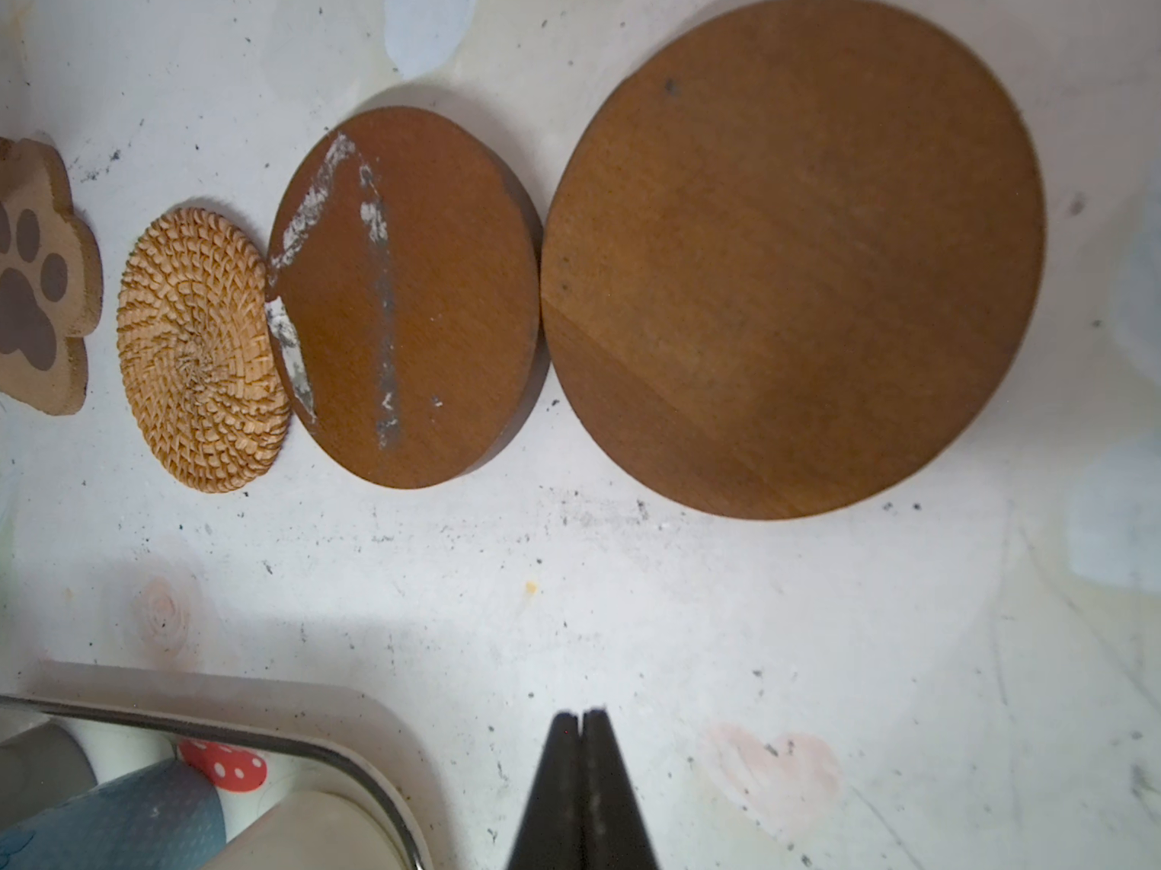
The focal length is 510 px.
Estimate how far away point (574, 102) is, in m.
0.142
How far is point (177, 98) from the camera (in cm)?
20.2
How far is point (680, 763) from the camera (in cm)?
15.6
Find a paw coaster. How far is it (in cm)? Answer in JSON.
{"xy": [27, 260], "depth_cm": 24.7}
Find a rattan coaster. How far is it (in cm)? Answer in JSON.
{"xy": [205, 390], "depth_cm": 21.1}
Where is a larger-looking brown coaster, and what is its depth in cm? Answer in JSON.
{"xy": [794, 254], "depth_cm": 11.5}
